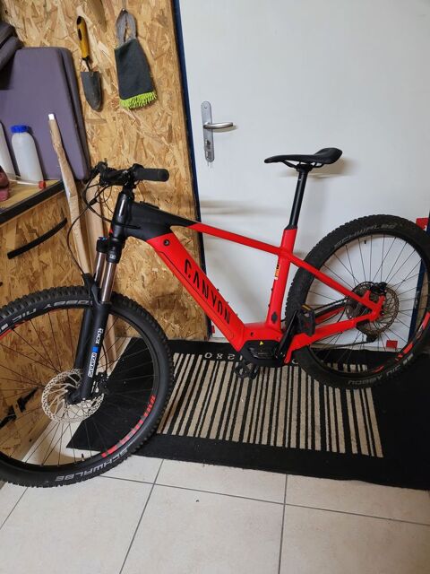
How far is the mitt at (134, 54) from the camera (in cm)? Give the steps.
Endpoints: (123, 9), (140, 108)
Physical span ~ 38.5 cm
Span in the image = sqrt((140 - 123)**2 + (108 - 9)**2) = 100 px
Focal length ~ 430 px
Depth = focal length * physical span / span in the image = 430 * 38.5 / 100 = 165.6 cm
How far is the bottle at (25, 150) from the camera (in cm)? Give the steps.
Endpoints: (18, 124), (33, 183)
Physical span ~ 25.4 cm
Span in the image = sqrt((33 - 18)**2 + (183 - 124)**2) = 61 px
Depth = focal length * physical span / span in the image = 430 * 25.4 / 61 = 179.0 cm
